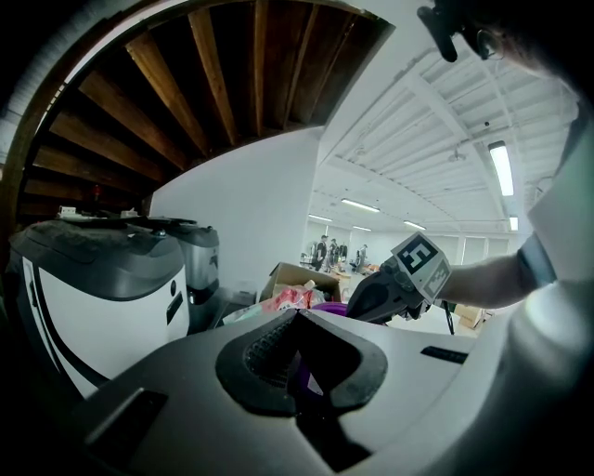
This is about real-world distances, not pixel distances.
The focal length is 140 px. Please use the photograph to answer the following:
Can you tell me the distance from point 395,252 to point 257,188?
54.16 inches

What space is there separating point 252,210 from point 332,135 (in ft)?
4.142

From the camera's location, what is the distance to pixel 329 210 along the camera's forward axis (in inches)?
182.33

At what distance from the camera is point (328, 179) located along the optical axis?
2964 mm

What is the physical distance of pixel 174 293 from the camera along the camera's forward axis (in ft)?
1.211

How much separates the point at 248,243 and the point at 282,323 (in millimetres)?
1388

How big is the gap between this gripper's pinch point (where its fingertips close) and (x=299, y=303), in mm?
330

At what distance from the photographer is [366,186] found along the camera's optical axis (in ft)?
9.145

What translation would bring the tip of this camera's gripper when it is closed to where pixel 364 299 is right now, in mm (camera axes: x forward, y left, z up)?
(126, -121, -59)

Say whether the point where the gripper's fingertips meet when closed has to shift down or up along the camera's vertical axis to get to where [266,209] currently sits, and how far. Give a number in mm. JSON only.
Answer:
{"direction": "up", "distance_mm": 363}

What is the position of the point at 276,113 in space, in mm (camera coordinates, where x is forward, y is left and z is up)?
(1052, 180, 1186)

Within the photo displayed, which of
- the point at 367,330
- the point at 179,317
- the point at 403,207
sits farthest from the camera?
the point at 403,207

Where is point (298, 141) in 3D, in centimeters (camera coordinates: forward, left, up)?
(138.9, -3.5, 110.3)

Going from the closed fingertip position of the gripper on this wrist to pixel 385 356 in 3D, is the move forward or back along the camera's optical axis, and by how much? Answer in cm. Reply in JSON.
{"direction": "back", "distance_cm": 6.8}

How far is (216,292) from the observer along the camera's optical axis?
1.124m

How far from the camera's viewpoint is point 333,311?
31.6cm

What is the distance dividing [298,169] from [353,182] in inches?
73.61

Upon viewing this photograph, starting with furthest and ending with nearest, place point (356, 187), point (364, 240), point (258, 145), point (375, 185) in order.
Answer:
point (364, 240)
point (356, 187)
point (375, 185)
point (258, 145)

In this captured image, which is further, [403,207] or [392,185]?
[403,207]

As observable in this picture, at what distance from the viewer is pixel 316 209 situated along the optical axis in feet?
15.522

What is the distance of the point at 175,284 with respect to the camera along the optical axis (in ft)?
1.252

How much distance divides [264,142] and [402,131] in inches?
64.29

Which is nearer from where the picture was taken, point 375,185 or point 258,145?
point 258,145

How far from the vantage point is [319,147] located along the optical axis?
1.664 metres

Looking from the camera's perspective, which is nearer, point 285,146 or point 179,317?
point 179,317

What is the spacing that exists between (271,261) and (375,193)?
299.3cm

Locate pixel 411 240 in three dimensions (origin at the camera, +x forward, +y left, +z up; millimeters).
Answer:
(197, -195, -1)
